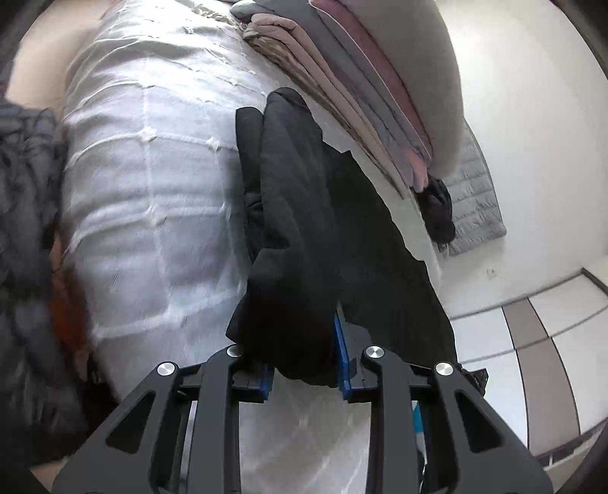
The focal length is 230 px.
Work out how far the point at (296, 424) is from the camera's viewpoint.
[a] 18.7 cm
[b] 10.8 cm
a
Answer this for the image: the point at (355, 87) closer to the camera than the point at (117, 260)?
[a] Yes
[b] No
b
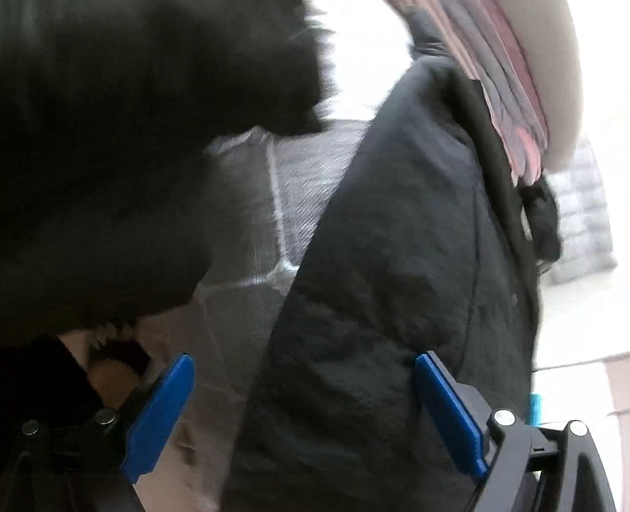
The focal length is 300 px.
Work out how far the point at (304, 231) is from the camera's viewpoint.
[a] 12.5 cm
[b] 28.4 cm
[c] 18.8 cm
a
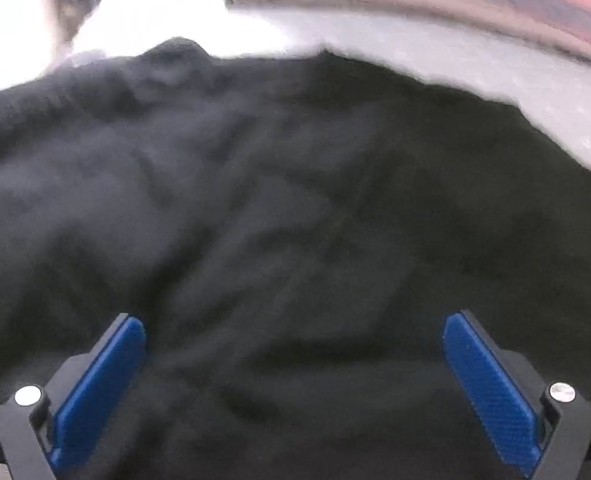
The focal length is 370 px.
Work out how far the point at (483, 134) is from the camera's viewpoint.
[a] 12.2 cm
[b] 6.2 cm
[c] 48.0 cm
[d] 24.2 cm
d
